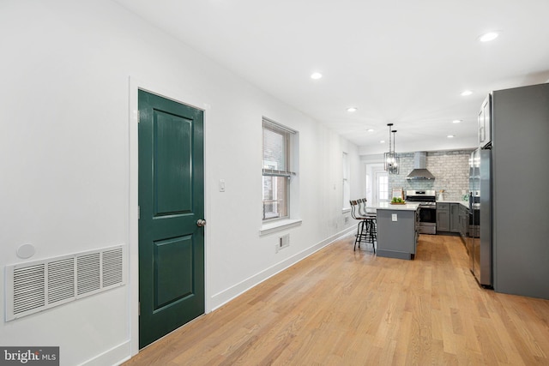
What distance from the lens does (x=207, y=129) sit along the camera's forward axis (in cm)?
293

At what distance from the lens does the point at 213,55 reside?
2.96m

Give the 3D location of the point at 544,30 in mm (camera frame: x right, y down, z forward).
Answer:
(2426, -1373, 2496)

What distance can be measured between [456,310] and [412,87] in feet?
9.41

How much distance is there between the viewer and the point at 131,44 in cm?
222

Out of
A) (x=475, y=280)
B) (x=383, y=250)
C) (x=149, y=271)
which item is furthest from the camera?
(x=383, y=250)

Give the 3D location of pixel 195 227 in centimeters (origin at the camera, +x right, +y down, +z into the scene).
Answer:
(-80, 45, 279)

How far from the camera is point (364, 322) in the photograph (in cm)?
272

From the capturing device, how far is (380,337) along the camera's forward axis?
246cm

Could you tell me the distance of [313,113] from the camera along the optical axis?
206 inches

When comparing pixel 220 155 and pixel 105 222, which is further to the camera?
pixel 220 155

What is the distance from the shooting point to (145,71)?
7.64 ft

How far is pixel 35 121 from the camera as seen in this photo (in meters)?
1.66

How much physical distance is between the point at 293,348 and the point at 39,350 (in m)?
1.74

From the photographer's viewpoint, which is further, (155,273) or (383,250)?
(383,250)

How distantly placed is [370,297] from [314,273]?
3.43ft

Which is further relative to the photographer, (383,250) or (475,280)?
(383,250)

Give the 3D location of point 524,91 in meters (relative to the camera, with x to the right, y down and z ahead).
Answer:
(2.98, -1.09, 3.30)

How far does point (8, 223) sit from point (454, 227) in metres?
8.69

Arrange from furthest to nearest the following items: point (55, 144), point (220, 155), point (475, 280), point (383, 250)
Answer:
1. point (383, 250)
2. point (475, 280)
3. point (220, 155)
4. point (55, 144)

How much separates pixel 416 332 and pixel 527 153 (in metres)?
2.53

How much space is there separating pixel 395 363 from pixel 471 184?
10.8 feet

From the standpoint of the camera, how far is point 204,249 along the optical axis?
290cm
